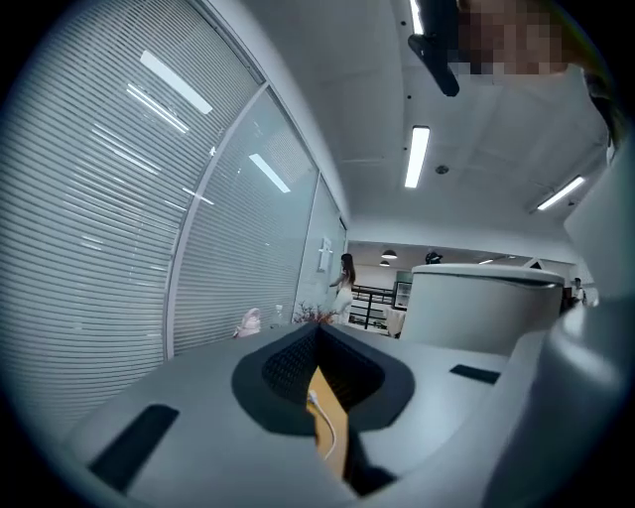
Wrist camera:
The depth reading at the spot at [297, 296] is 1.402 m.
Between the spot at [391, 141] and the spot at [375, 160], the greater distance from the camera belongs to the spot at [375, 160].
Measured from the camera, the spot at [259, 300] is 0.936 m away.
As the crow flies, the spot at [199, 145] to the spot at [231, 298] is 0.760 m.
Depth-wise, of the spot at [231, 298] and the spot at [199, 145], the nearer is the spot at [199, 145].
